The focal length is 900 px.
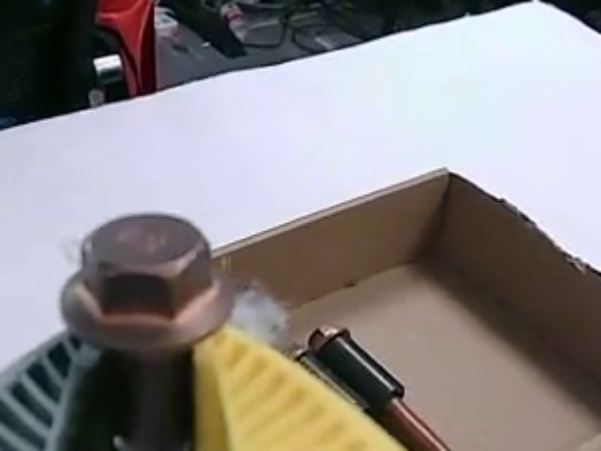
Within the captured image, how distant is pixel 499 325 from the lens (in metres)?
0.43

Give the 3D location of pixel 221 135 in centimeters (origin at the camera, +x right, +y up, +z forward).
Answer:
(-4.7, 5.3, 53.2)

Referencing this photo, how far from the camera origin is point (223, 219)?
469mm

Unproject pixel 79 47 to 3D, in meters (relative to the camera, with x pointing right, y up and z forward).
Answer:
(-0.192, 0.155, 0.765)

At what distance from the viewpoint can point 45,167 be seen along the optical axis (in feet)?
1.60

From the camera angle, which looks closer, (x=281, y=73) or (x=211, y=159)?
(x=211, y=159)

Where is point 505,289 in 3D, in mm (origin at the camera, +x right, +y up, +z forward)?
(94, -29, 437)

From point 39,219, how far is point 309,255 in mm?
145

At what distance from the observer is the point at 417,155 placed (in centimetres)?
54.0

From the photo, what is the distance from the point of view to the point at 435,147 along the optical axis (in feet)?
1.80

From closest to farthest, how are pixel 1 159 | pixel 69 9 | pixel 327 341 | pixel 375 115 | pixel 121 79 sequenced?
pixel 327 341 → pixel 1 159 → pixel 375 115 → pixel 69 9 → pixel 121 79

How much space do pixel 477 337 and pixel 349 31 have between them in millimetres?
1677

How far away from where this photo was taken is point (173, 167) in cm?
50.0

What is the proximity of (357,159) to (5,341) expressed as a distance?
233mm

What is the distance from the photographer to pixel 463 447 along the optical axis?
1.220 feet

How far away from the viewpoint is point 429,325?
16.71 inches

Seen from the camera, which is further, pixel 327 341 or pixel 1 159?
pixel 1 159

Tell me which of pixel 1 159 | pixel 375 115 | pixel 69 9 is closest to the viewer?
pixel 1 159

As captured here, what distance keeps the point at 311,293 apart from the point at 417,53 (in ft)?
0.92

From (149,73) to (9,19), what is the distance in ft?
2.59

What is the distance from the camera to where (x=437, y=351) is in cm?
41.2

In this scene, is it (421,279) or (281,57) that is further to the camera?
(281,57)
